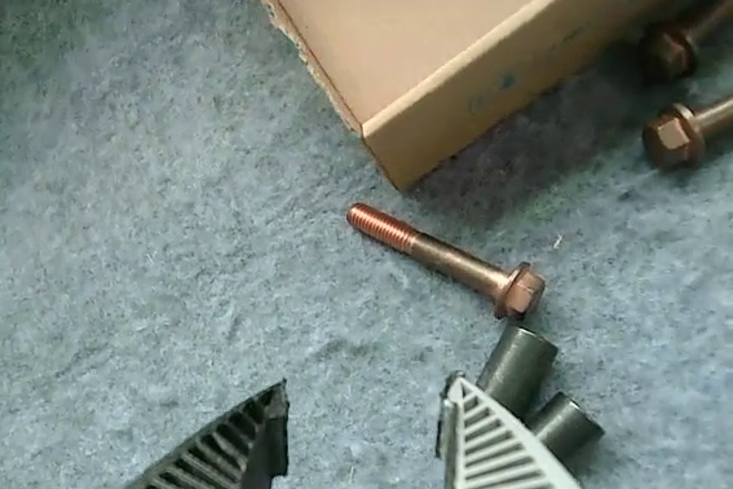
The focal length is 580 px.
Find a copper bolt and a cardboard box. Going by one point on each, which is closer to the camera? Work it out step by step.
Copper bolt: pixel (442, 261), depth ≈ 20.2 cm
Cardboard box: pixel (462, 75), depth ≈ 16.5 cm
Compare the depths: 16.5 < 20.2
Closer: cardboard box
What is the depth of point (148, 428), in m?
0.250
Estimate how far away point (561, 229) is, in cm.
19.7
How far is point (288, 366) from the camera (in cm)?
22.9
